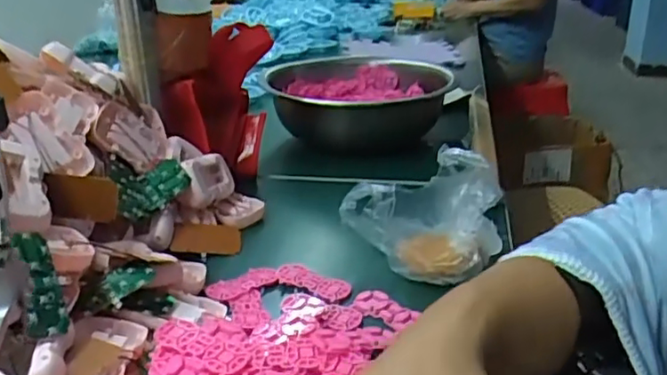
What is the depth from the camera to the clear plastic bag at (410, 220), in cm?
60.6
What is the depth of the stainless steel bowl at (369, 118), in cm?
97.0
